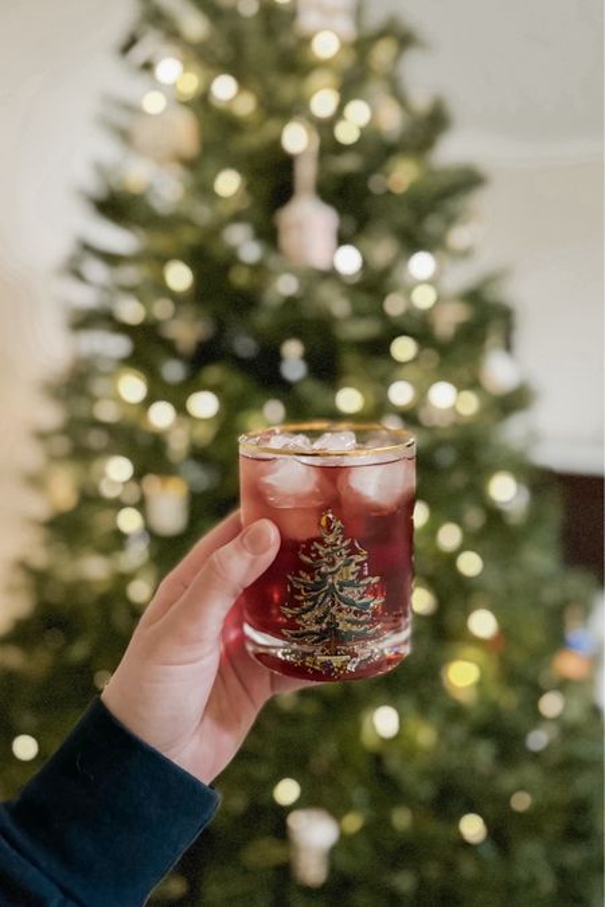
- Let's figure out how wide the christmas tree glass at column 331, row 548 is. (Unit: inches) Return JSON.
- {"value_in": 3.0}
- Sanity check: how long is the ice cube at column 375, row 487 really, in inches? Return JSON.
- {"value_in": 1.3}
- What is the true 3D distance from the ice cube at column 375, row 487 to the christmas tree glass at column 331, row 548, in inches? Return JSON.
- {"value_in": 1.3}
